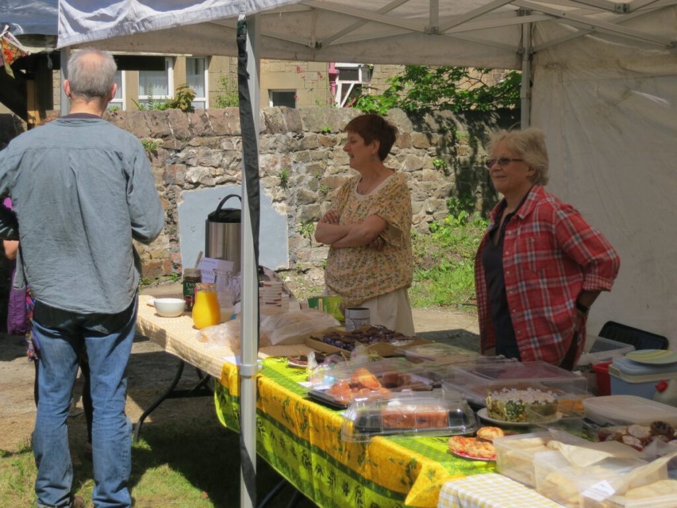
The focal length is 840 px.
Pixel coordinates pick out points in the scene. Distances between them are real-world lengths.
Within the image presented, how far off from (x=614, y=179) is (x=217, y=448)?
2.93m

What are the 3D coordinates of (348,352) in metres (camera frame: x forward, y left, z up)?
(3.10, -0.04, -0.36)

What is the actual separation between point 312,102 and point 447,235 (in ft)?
17.0

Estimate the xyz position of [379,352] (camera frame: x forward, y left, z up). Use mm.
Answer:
(3045, -148, -359)

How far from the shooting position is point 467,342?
278 inches

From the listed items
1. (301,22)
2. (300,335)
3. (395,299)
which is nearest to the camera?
(300,335)

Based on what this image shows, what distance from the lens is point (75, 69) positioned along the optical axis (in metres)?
2.97

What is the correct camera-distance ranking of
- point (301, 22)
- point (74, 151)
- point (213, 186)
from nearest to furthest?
point (74, 151) < point (301, 22) < point (213, 186)

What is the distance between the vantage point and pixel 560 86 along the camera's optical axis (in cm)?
546

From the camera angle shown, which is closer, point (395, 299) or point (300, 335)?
point (300, 335)

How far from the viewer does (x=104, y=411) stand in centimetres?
306

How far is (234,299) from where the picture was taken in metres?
4.01

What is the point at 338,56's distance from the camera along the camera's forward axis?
5.15m

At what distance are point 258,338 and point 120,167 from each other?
82 cm

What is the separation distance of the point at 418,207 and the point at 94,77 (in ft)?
22.7

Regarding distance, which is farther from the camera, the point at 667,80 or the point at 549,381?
the point at 667,80

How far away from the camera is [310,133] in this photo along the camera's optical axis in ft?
29.6

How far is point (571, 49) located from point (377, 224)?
2160mm

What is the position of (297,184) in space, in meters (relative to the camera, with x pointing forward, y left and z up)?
(9.02, 0.44, 0.74)

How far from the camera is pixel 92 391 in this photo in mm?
3092

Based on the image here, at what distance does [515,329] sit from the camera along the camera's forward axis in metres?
3.27

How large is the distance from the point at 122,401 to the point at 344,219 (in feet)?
5.01

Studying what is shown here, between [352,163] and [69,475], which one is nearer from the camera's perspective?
[69,475]
